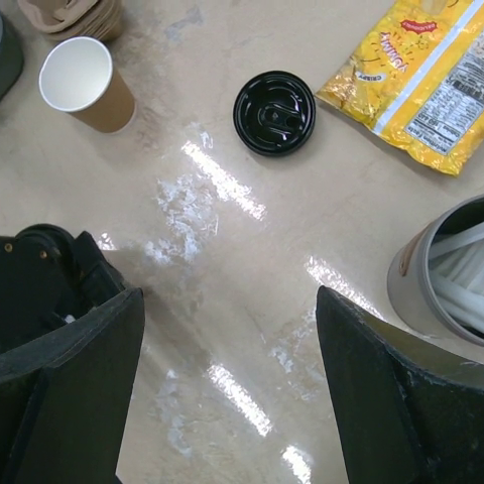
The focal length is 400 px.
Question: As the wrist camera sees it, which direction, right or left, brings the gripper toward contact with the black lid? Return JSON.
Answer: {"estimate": "right"}

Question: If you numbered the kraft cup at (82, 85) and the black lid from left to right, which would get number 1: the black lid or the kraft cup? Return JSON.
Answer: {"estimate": "the kraft cup"}

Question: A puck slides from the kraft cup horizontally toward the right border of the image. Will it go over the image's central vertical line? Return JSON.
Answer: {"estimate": "yes"}

